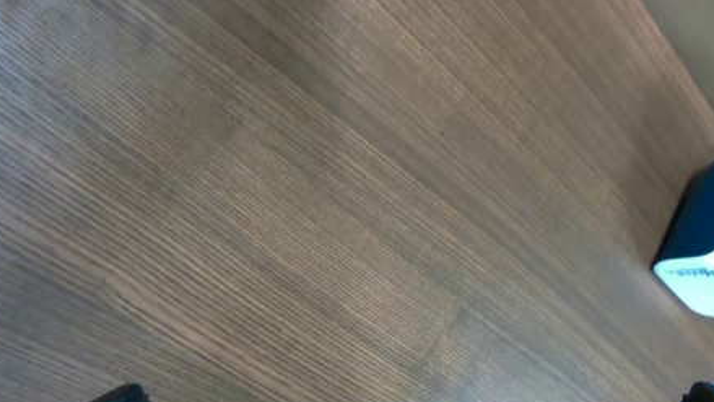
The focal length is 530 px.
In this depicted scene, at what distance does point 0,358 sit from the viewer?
0.224 m

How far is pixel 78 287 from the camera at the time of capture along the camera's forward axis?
0.236 meters

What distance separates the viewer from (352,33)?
29.3cm

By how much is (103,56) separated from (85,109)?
0.082ft

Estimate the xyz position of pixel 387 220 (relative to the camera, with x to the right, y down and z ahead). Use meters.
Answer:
(0.018, 0.011, 0.297)

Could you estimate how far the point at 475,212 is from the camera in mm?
323

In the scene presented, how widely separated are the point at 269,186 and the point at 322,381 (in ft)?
0.347

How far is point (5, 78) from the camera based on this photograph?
23.0 cm

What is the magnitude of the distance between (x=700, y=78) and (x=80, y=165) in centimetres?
45.8

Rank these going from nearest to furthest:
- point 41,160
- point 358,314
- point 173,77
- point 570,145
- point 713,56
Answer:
1. point 41,160
2. point 173,77
3. point 358,314
4. point 570,145
5. point 713,56

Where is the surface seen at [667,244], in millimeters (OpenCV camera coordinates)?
(242, 34, 385)

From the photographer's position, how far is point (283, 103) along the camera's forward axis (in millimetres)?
276

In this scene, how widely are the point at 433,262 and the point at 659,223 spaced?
8.51 inches

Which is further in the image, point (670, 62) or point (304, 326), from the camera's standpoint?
point (670, 62)

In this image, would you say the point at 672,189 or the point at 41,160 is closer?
the point at 41,160

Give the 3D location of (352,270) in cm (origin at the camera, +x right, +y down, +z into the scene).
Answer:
(-0.2, 3.8, 28.7)

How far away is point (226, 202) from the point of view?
26.3 centimetres

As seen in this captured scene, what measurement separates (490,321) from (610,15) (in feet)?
0.804

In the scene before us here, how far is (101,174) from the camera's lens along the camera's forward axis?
0.793 ft

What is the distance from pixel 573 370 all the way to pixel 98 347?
0.960 ft

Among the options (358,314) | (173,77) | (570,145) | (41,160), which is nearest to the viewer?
(41,160)

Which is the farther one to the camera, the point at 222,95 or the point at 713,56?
the point at 713,56

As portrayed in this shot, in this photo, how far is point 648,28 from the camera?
39.7 centimetres
